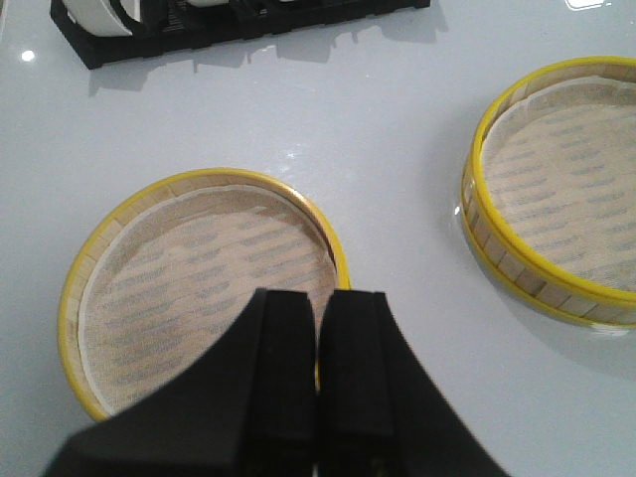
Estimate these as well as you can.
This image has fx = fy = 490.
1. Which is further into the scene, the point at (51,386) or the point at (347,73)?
the point at (347,73)
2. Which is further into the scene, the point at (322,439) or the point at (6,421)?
the point at (6,421)
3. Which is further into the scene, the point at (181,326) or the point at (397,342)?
the point at (181,326)
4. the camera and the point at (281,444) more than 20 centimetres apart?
no
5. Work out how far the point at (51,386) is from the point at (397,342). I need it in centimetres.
~41.2 centimetres
